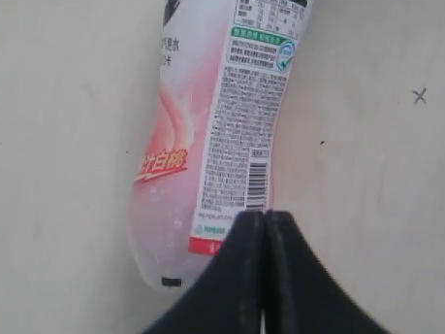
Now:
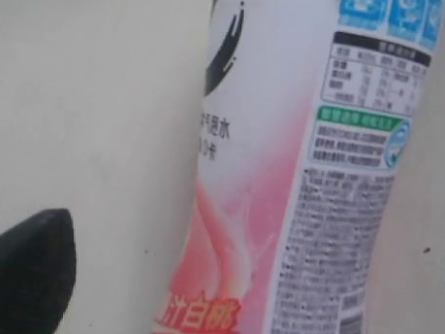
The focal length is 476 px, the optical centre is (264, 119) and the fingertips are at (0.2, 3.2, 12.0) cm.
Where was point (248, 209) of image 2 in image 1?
[191, 94]
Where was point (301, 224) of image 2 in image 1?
[224, 102]
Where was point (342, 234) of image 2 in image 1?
[250, 109]
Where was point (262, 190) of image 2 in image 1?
[199, 82]
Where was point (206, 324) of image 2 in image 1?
[167, 166]
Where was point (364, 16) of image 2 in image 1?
out of view
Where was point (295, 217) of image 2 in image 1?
[219, 98]
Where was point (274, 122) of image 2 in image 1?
[206, 38]
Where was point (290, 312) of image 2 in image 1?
[218, 154]
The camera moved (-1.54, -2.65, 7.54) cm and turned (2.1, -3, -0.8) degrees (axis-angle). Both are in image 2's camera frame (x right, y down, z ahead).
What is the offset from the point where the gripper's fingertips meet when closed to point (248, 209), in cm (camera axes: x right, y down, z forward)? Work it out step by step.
In image 1: (191, 94)
Lens distortion: small
With the camera's turn undone = (191, 94) rotated by (-2.1, 3, 0.8) degrees = (217, 111)
Shift in y = 111 - 209 = -98 px
Pixels from centre = 111 - 119 = -8 px
Depth = (focal length * move down - pixels from centre * move ahead) / shift = (476 * (-2.65) - (-8) * 7.54) / (-98) = (-1261.4 - (-60.32)) / (-98) = -1201.08 / (-98) = 12.3 cm
Right of the camera = (x - centre x) * depth / focal length = (248 - 264) * 12.3 / 476 = -0.4 cm
Down from the camera = (y - centre y) * depth / focal length = (209 - 119) * 12.3 / 476 = 2.3 cm
From the fingertips = (right, down, depth) - fingertips = (-0.4, 2.3, 12.3) - (0.2, 3.2, 12.0) = (-0.6, -0.9, 0.3) cm
Between the fingers? maybe
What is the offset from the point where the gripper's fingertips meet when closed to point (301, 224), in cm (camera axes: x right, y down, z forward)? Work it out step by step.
In image 1: (224, 102)
Lens distortion: small
With the camera's turn undone = (224, 102) rotated by (-2.1, 3, 0.8) degrees = (249, 119)
Shift in y = 119 - 224 = -105 px
Pixels from centre = 119 - 119 = 0 px
Depth = (focal length * move down - pixels from centre * move ahead) / shift = (476 * (-2.65) - 0 * 7.54) / (-105) = (-1261.4 - 0) / (-105) = -1261.4 / (-105) = 12.0 cm
Right of the camera = (x - centre x) * depth / focal length = (301 - 264) * 12.0 / 476 = 0.9 cm
Down from the camera = (y - centre y) * depth / focal length = (224 - 119) * 12.0 / 476 = 2.6 cm
From the fingertips = (right, down, depth) - fingertips = (0.9, 2.6, 12.0) - (0.2, 3.2, 12.0) = (0.7, -0.6, 0.0) cm
Between the fingers? yes
